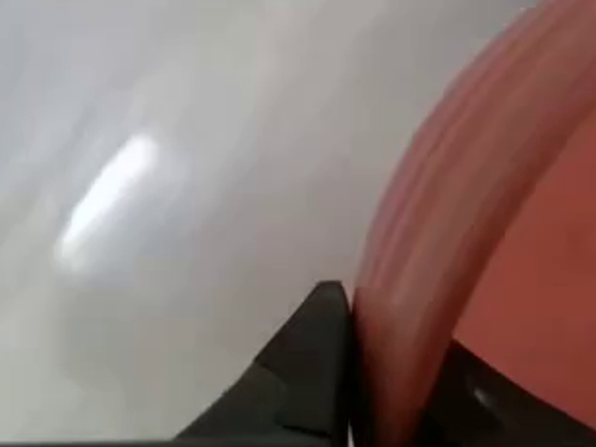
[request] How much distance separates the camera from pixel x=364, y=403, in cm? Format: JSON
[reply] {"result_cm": 9}
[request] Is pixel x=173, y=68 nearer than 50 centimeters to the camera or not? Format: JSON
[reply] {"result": true}
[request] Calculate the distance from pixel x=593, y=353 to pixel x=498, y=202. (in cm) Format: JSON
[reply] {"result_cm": 9}
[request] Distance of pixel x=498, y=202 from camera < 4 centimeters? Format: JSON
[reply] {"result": false}
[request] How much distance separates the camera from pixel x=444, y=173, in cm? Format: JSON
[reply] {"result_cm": 9}
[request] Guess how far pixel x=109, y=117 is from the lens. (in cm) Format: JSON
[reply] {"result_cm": 21}
